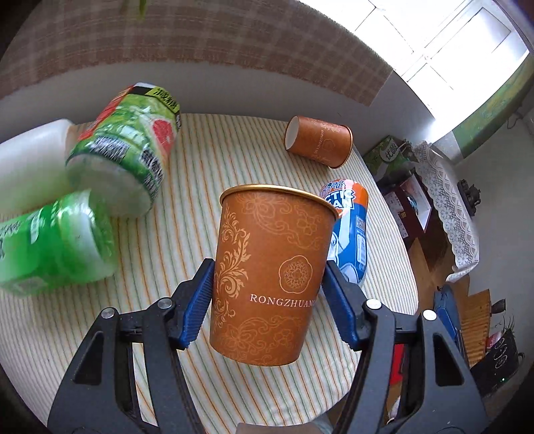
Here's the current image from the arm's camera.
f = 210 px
The orange paper cup is roughly 5.3cm across.
